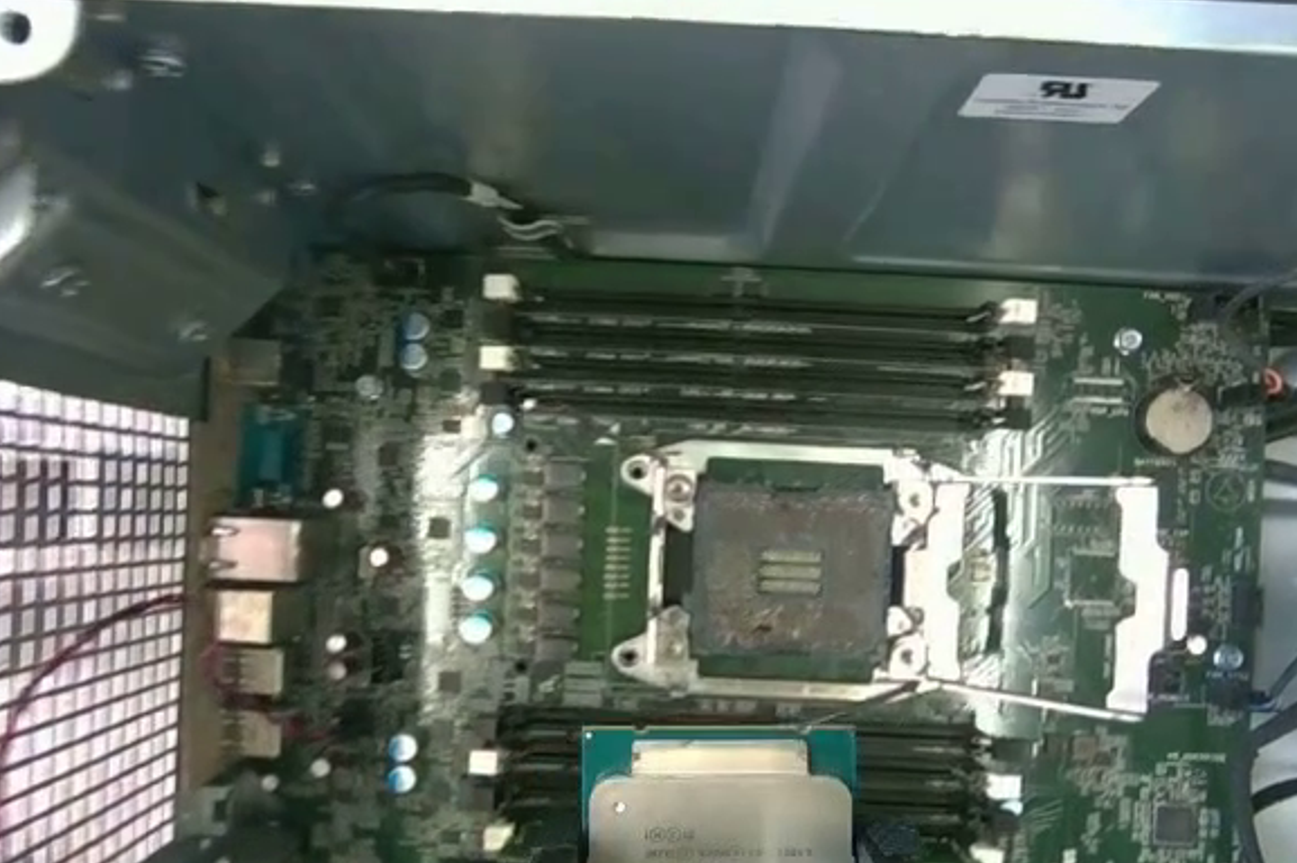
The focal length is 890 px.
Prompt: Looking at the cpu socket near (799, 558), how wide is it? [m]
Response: 0.088 m.

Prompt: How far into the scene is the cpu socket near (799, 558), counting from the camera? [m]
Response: 0.267 m.

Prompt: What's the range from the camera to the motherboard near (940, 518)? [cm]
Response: 26.2 cm.

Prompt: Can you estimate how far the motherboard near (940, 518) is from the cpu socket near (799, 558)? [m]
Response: 0.043 m.

